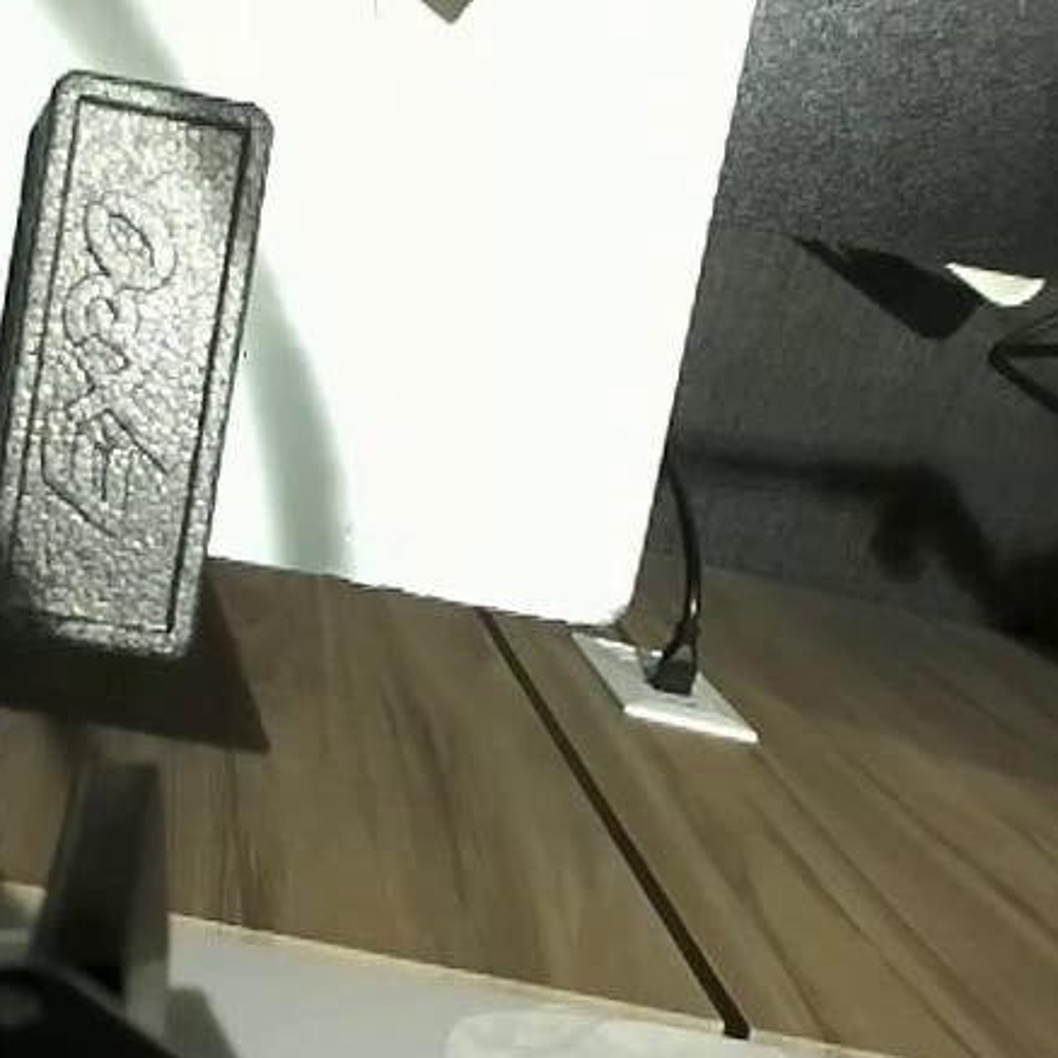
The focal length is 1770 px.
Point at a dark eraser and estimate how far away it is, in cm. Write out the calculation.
Position in the image: (129, 295)
Edge pixels: (70, 641), (162, 88)
Size in the image = sqrt((162 - 70)^2 + (641 - 88)^2) = 561 px
Physical size ≈ 12.7 cm
Depth = focal length * physical size / size in the image = 1770 * 12.7 / 561 = 40.1 cm
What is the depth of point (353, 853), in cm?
72.7
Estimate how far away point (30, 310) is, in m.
0.40
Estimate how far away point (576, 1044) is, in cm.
62.4
